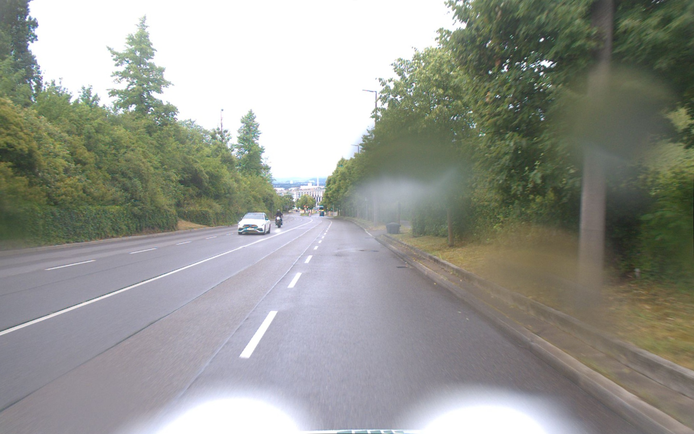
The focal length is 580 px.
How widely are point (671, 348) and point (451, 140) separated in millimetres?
14859

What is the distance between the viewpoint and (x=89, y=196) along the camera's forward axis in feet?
90.1

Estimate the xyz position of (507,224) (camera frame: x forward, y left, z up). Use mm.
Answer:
(15132, -4021, -280)

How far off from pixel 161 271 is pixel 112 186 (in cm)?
1657

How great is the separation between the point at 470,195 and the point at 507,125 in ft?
26.5

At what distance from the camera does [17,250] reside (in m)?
20.0

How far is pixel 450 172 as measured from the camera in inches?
698

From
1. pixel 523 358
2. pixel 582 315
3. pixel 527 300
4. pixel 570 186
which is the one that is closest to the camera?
pixel 523 358

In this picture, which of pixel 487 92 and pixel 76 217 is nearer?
pixel 487 92

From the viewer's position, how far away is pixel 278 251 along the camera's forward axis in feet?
75.9

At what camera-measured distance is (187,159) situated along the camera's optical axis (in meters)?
51.7

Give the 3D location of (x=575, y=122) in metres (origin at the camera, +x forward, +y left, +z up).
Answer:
(8.13, -3.10, 1.21)

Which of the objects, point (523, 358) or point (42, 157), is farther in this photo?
point (42, 157)

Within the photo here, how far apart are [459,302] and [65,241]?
18.7m

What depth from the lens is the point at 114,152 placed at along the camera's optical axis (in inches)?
1342

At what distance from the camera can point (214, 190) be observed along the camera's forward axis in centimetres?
5547

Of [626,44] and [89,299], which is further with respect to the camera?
[89,299]

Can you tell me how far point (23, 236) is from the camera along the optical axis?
20.9 meters

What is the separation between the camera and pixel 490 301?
958cm

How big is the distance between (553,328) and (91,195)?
25446 mm

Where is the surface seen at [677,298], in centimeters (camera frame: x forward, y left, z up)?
(708, -394, -98)

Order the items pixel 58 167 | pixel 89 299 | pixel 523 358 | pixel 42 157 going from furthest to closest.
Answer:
pixel 58 167 > pixel 42 157 > pixel 89 299 > pixel 523 358

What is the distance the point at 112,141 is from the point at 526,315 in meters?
27.8
